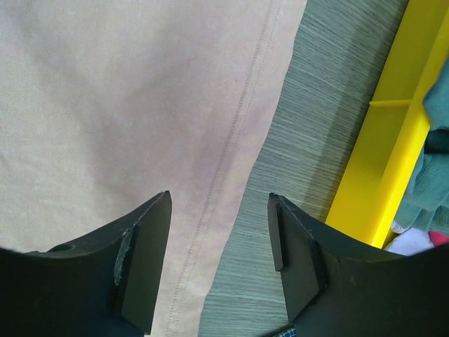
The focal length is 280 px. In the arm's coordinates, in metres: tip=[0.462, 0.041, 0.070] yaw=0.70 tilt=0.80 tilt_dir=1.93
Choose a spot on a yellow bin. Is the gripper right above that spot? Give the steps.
Yellow bin: at (396, 124)
Going straight down, the gripper lands at: (197, 184)
Error right in the picture ≈ 0.136 m
Error up in the picture ≈ 0.044 m
Picture right, in the arm's axes = (cos(yaw), sin(yaw)) = (cos(0.70), sin(0.70)) = (0.765, 0.644)
Picture up, in the arm's axes = (-sin(yaw), cos(yaw)) = (-0.644, 0.765)
Move = error right × picture right + error up × picture up = 0.136 × (0.765, 0.644) + 0.044 × (-0.644, 0.765) = (0.076, 0.121) m
Target = tip + move = (0.462, 0.041) + (0.076, 0.121) = (0.538, 0.162) m
Distance to move = √(0.076² + 0.121²) = 0.143 m
Lined up (within 0.02 m)? 0.143 ≥ 0.02, so no
